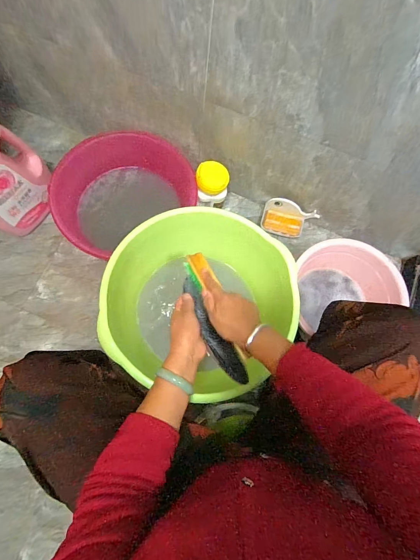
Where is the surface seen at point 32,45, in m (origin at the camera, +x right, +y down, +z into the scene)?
(-0.456, -0.589, 0.754)

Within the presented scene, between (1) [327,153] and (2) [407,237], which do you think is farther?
(2) [407,237]

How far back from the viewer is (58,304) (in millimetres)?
751

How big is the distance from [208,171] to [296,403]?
623mm

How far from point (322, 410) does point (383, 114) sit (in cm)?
55.5

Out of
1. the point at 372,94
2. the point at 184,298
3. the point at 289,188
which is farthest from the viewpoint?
the point at 289,188

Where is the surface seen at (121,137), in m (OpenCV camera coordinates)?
(-0.254, -0.391, 0.823)

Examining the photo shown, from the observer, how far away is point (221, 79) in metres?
0.63

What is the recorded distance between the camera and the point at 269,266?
0.58m

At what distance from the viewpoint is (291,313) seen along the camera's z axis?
0.53 m

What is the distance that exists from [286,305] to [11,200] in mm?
701

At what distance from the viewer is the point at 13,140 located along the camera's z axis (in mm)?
690

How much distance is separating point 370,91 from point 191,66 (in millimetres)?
352

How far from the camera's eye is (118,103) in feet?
2.64

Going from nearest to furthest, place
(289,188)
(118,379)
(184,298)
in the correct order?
(118,379) → (184,298) → (289,188)

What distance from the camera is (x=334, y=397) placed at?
1.127 feet

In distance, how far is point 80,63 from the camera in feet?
2.42

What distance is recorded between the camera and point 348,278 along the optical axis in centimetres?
86.7

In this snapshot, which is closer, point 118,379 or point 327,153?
point 118,379

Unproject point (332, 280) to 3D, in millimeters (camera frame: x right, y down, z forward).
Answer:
(362, 12, 874)

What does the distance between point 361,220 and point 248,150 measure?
0.38 m

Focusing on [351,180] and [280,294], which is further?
[351,180]

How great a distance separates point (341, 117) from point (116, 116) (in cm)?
59.3
